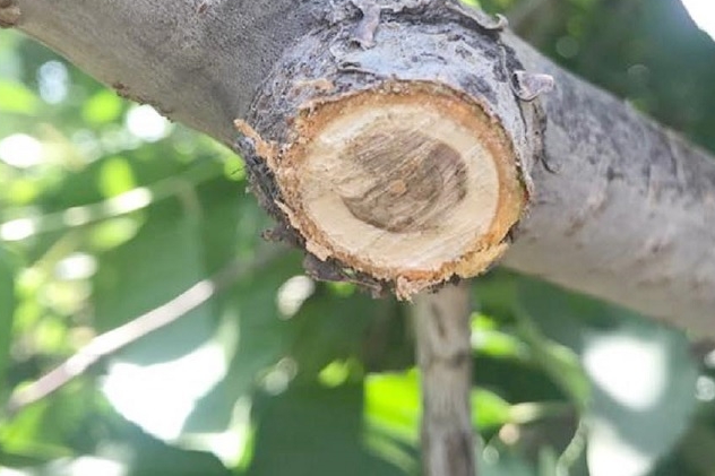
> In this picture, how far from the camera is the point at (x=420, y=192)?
24.8 cm
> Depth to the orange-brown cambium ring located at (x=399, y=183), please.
24.8 cm
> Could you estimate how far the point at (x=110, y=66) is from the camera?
26.0 cm
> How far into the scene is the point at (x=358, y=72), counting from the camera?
23.9 cm
